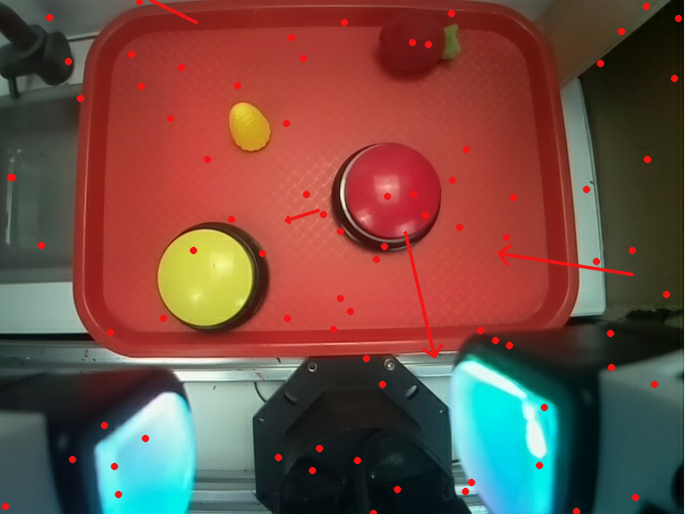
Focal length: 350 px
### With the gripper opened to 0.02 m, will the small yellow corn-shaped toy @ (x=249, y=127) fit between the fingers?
no

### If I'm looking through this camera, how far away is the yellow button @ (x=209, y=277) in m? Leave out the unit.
0.25

